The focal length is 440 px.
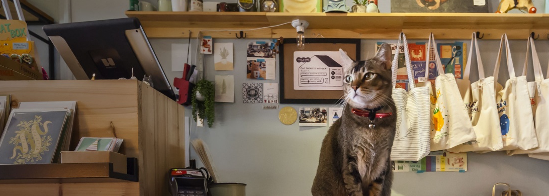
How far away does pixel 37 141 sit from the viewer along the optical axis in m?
1.02

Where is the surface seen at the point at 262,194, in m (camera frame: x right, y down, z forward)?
(-0.06, 0.50, 2.28)

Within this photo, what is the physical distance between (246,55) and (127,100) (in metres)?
1.37

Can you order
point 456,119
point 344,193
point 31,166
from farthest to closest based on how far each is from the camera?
point 456,119 > point 344,193 > point 31,166

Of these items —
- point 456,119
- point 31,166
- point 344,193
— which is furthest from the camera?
point 456,119

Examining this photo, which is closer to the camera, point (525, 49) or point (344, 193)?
point (344, 193)

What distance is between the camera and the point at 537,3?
236cm

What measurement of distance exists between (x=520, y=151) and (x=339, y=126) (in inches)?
54.7

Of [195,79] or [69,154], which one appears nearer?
[69,154]

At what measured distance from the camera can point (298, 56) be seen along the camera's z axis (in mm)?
2359

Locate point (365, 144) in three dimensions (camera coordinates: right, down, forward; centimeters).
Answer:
(25, 13, 120)

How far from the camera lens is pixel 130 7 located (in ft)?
7.40

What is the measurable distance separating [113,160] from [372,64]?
0.72 m

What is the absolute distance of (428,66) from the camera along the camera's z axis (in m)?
2.29

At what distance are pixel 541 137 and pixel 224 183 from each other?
5.54ft

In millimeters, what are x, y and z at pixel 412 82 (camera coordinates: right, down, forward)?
(624, -69, 1968)

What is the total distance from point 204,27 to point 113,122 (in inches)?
54.4

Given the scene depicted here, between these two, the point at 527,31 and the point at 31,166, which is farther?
the point at 527,31

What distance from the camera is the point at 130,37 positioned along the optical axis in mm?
1148

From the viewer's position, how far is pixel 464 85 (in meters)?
2.22

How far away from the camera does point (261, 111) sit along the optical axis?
2340 mm

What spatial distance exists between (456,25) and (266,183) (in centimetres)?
130

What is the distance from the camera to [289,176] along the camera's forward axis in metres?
2.30
